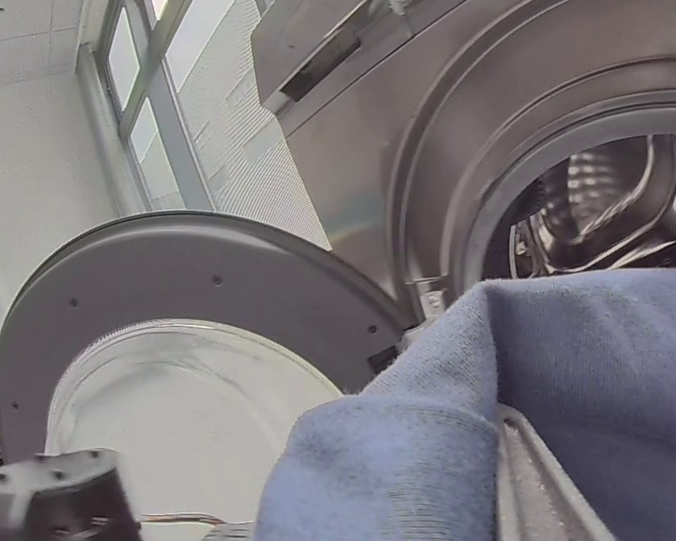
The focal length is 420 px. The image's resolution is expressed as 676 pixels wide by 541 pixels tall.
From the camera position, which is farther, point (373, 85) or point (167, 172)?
point (167, 172)

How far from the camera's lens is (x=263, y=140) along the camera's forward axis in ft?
6.119

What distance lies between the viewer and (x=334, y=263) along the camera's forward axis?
347mm

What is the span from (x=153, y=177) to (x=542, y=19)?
337.3 centimetres

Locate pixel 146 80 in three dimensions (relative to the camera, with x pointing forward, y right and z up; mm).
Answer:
(2469, -1268, 1122)

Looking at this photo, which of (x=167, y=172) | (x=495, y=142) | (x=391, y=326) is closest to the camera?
(x=495, y=142)

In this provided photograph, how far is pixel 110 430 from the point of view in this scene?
14.01 inches

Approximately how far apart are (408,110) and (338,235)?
0.164 metres

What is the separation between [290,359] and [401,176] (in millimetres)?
169

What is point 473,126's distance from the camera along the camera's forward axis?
250mm

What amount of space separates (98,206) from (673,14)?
149.52 inches

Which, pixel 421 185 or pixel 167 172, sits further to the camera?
pixel 167 172

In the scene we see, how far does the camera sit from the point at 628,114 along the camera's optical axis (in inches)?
6.58

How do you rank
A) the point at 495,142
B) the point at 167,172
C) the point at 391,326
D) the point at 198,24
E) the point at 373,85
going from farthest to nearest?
the point at 167,172 → the point at 198,24 → the point at 391,326 → the point at 373,85 → the point at 495,142

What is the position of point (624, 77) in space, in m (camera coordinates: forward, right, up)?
(0.164, 0.142, 0.096)

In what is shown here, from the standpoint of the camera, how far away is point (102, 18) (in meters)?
2.880

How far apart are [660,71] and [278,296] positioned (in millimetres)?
299

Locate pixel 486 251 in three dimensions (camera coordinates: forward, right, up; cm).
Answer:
(28.5, 10.4, 1.2)

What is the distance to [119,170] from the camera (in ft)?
11.021

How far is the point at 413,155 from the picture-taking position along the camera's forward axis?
0.296 meters

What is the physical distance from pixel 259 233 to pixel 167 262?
0.076 metres

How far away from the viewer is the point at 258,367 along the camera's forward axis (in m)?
0.343
